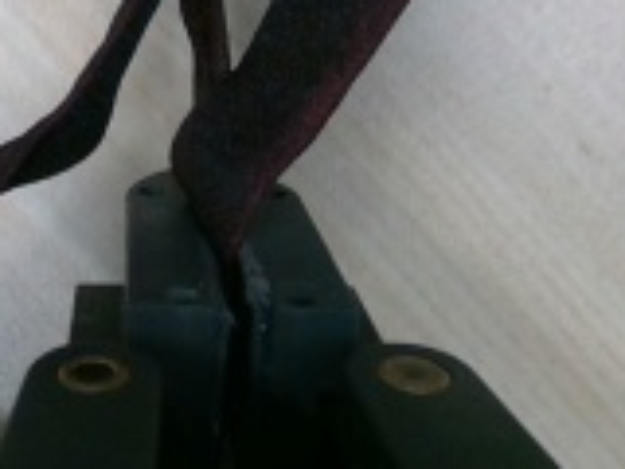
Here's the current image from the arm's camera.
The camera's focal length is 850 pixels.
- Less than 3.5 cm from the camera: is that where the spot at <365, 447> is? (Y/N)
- N
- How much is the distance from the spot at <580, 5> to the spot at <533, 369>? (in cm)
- approx. 5.2 cm
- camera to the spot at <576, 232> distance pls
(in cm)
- approx. 13.0 cm
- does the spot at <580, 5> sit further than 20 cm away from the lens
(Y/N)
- N
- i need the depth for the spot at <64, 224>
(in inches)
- approx. 4.5 in
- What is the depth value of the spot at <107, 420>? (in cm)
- approx. 6.5 cm
